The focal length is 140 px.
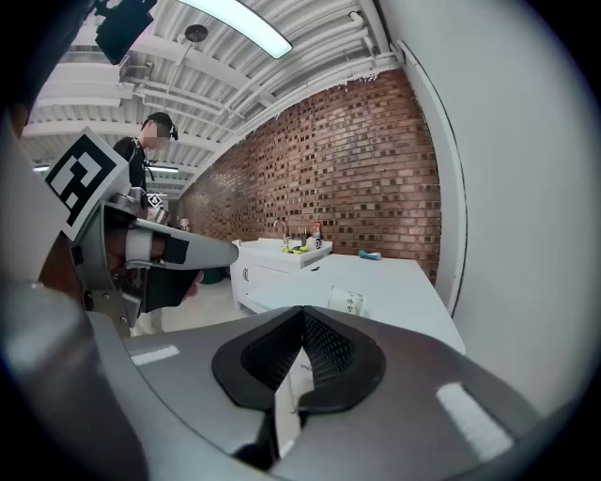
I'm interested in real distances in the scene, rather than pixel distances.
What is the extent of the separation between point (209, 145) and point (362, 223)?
11.702 ft

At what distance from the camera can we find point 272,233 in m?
1.69

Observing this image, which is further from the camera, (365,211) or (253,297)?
(365,211)

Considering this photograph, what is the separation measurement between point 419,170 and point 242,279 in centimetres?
177.6

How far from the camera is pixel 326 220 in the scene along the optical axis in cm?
126.6

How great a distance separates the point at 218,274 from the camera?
2348 millimetres

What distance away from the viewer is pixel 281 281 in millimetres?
570

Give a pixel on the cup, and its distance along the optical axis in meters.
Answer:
[346, 300], 0.309 meters

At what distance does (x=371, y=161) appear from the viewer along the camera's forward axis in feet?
3.23

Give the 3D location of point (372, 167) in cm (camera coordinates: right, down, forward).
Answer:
(55.5, -55.3, 98.9)

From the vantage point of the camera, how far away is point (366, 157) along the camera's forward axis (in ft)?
3.29

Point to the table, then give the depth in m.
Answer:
(403,290), 0.422 m

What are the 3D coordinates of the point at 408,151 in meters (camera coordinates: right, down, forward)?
(0.788, -0.640, 0.813)

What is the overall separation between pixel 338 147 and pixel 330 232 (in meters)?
0.78

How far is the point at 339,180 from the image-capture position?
1.16 meters

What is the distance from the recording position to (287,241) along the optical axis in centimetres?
148.8

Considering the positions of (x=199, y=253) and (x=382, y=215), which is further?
(x=382, y=215)

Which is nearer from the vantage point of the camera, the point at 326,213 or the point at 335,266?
the point at 335,266

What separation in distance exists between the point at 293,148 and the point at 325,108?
552 mm
